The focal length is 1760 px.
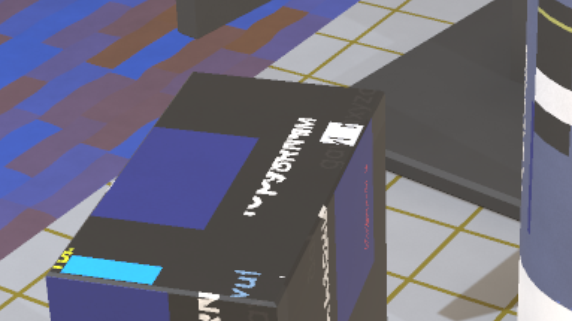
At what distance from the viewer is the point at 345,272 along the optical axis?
443 mm

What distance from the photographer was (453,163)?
704 millimetres

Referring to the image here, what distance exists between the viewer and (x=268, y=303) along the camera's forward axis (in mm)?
381

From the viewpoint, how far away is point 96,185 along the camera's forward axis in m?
2.369

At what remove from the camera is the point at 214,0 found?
53.8 centimetres
